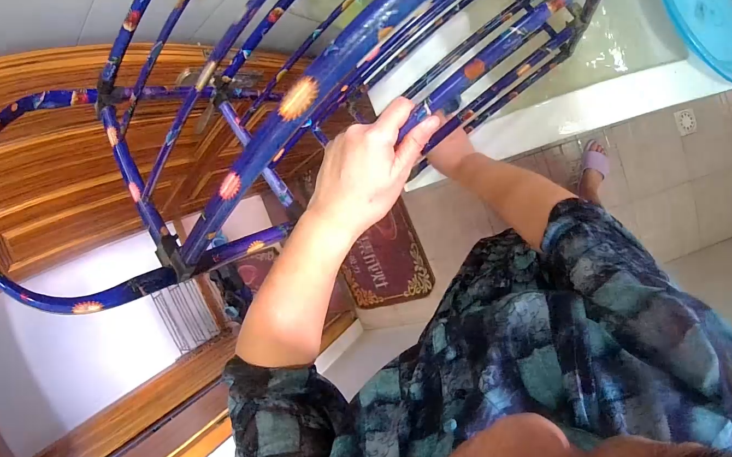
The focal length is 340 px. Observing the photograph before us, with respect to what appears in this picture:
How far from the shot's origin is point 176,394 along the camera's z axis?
1714mm

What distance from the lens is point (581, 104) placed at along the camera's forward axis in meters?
0.479

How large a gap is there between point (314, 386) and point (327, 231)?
162 millimetres

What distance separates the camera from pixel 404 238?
5.152ft

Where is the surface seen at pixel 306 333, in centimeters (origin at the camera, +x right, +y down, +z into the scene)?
(-6.0, 10.3, 32.0)

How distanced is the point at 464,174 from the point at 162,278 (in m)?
0.423

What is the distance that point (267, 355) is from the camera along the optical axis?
0.311m

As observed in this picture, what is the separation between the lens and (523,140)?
0.531 metres

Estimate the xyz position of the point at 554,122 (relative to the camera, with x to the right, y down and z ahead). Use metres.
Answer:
(0.329, -0.188, 0.505)

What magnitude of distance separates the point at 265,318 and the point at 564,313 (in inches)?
10.12

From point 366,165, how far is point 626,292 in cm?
21.9

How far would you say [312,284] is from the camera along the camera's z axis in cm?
29.0

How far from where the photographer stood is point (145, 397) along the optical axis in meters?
1.683

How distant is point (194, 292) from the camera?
94.25 inches

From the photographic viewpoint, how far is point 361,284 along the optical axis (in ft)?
5.636

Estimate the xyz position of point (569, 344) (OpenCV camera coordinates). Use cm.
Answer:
(13.0, 7.7, 18.1)

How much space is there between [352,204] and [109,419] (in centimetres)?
252.5
